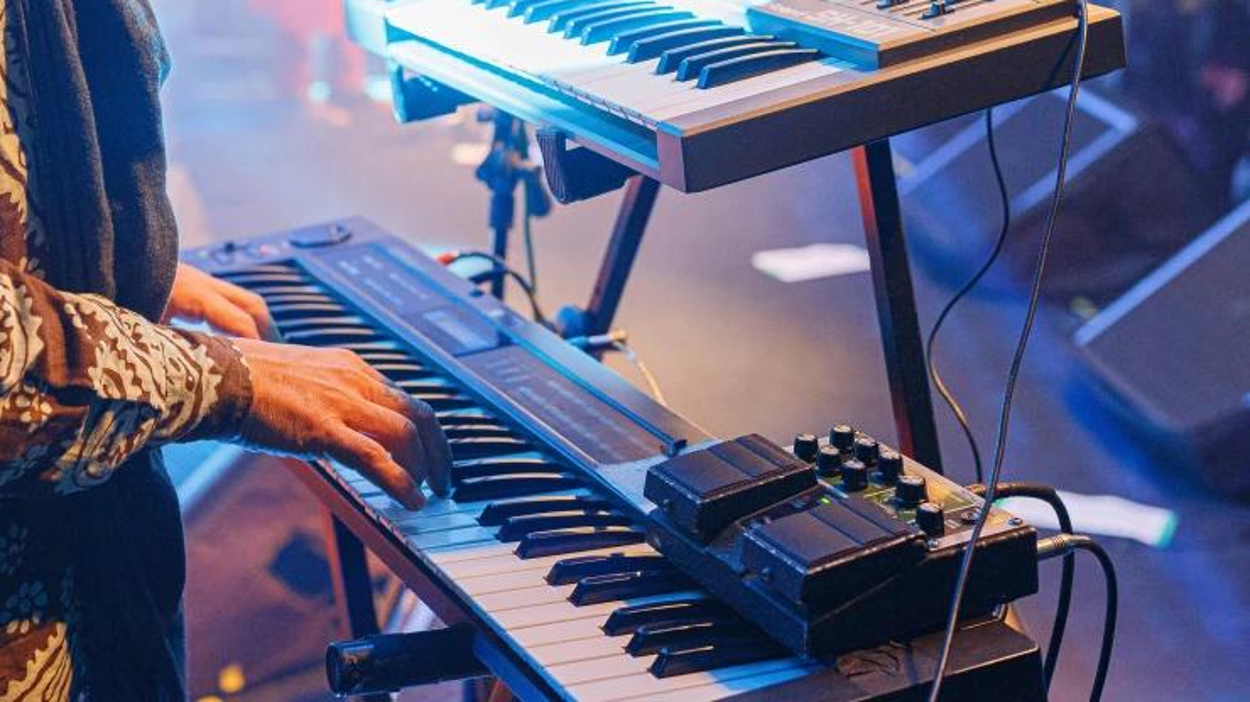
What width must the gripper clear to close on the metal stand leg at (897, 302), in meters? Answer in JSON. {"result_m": 0.03}
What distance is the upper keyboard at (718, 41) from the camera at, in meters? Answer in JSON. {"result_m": 1.29}
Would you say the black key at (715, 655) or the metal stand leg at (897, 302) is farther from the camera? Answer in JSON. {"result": "metal stand leg"}
